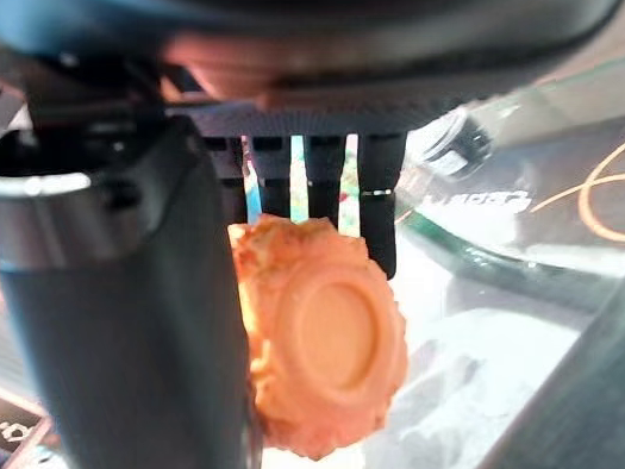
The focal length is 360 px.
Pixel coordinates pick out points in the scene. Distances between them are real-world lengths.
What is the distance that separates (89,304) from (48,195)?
0.01m

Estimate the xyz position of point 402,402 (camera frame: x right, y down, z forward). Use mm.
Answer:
(83, 155, 340)

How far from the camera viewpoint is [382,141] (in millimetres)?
109

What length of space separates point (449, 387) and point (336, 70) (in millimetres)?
323

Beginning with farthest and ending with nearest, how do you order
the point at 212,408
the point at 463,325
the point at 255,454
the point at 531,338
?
the point at 463,325 → the point at 531,338 → the point at 255,454 → the point at 212,408

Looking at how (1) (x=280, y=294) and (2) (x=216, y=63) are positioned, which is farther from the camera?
(1) (x=280, y=294)

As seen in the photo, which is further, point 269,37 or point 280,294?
point 280,294

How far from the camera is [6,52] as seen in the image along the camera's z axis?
0.138 ft

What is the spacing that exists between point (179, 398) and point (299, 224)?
60 millimetres

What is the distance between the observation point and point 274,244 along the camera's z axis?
0.10 m

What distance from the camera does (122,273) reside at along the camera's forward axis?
0.148ft

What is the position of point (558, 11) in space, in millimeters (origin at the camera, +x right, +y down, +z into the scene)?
(29, -26, 44)

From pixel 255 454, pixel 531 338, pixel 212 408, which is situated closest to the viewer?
pixel 212 408

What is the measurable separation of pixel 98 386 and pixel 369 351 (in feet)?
0.23

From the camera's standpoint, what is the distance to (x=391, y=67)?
4.9cm

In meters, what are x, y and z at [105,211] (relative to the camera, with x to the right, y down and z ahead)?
(-0.025, -0.003, 0.042)

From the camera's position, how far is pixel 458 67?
0.05 metres

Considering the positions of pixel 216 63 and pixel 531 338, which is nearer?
pixel 216 63

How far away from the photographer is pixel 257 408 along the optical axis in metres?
0.09

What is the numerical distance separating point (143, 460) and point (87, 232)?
0.04 meters

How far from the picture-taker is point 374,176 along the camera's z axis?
0.404ft

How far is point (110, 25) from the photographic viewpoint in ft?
0.13

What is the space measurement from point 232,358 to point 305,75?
0.05 meters
